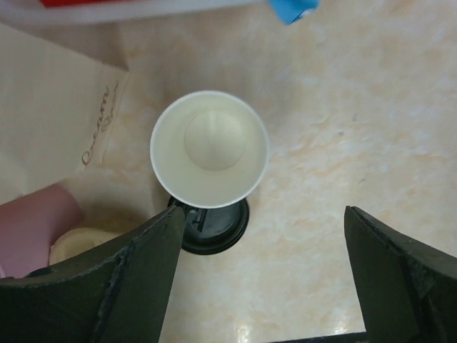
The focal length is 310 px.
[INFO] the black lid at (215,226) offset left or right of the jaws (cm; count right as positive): -6
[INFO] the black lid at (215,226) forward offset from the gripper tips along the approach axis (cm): 11
